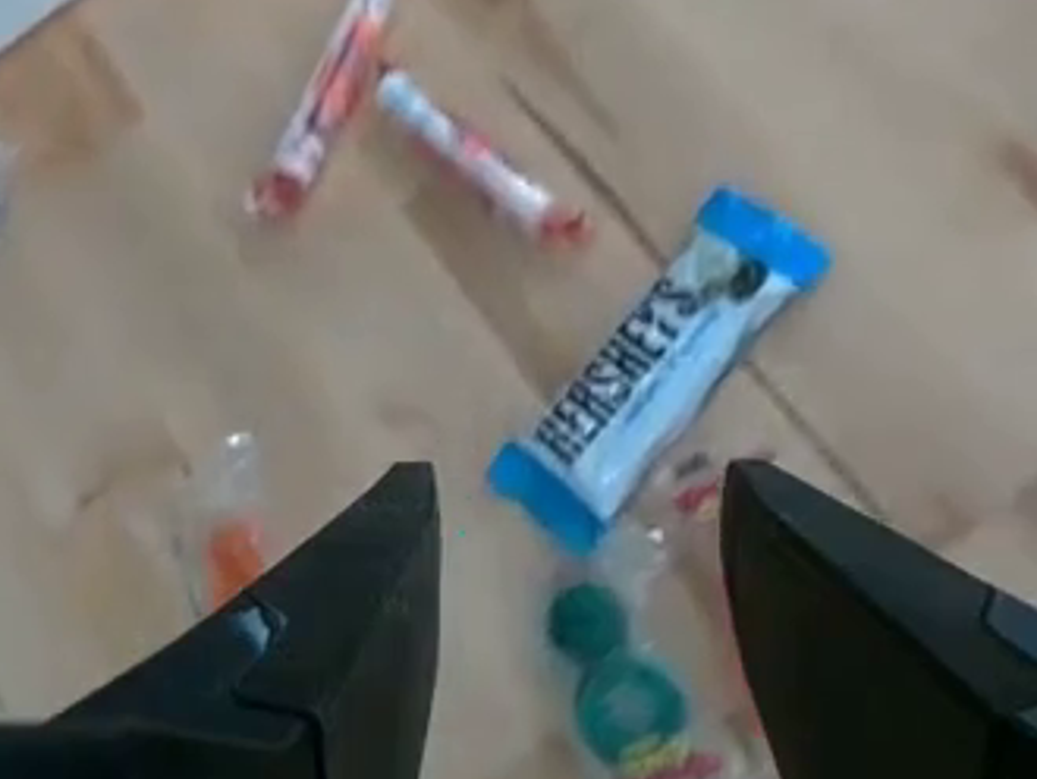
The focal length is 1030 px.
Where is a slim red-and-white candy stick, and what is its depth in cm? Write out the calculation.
Position in the image: (520, 196)
Endpoints: (377, 86), (581, 244)
Apparent span = √((581 - 377)² + (244 - 86)²) = 258 px
Real span ≈ 7.2 cm
Distance from the camera = focal length × real span / apparent span = 1030 × 7.2 / 258 = 28.7 cm
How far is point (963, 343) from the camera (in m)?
0.239
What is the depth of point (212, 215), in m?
0.295
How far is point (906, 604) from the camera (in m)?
0.074
